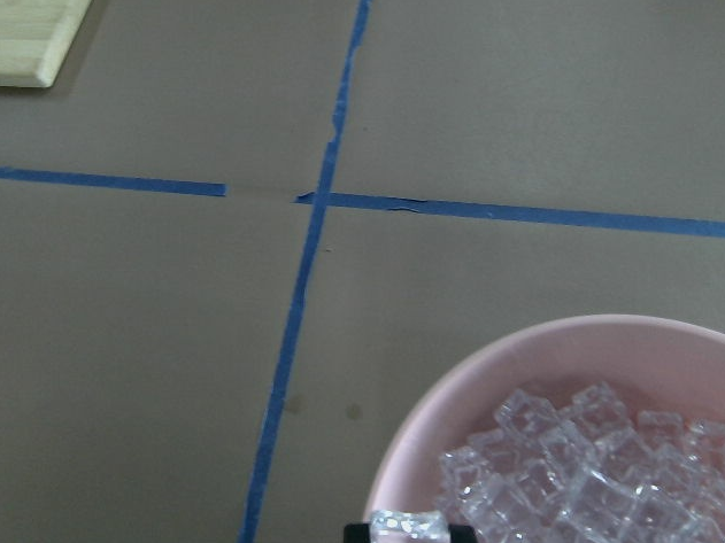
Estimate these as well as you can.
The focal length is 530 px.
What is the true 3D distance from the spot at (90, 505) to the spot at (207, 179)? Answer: around 22.6 cm
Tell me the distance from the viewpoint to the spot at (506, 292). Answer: around 32.4 cm
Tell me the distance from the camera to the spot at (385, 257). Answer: around 34.5 cm
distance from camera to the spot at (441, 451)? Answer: around 25.7 cm
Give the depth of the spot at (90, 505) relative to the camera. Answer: around 32.1 cm
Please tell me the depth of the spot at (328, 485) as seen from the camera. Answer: around 30.3 cm
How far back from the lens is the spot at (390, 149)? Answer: around 37.3 cm
